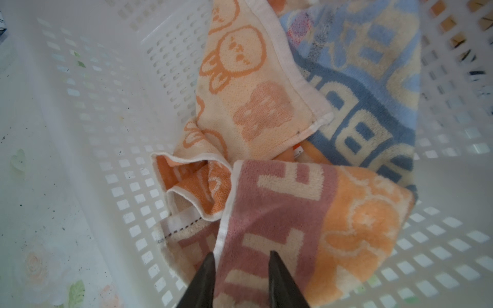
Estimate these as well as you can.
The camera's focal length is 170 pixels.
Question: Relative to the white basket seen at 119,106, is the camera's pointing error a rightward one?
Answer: yes

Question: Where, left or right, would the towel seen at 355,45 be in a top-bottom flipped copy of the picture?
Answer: right

